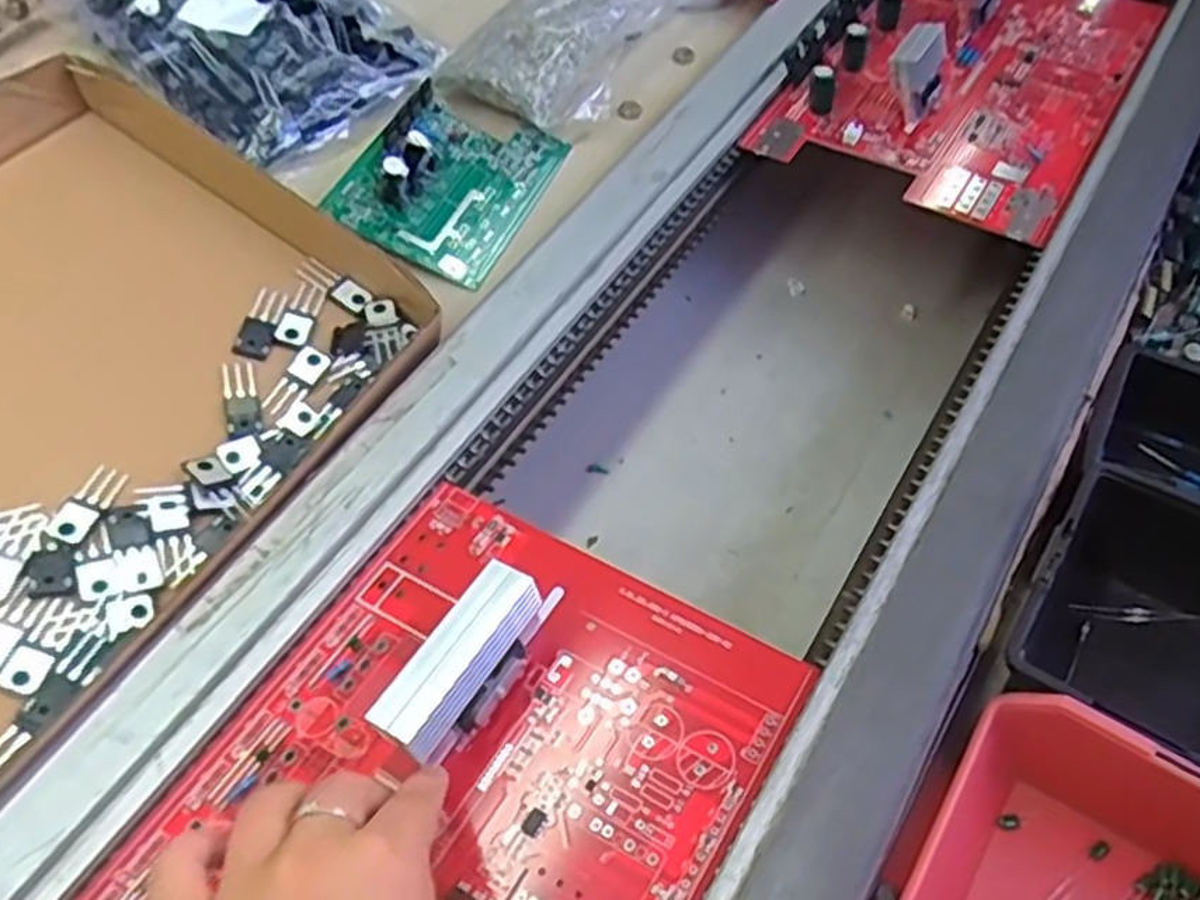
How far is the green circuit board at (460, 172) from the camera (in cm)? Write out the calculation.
Opposite edges: (530, 127), (433, 275)
Physical size ≈ 10.3 cm
Size in pixels = √((530 − 433)² + (275 − 127)²) = 177 px
Focal length ≈ 900 px
Depth = focal length × physical size / size in pixels = 900 × 10.3 / 177 = 52.4 cm
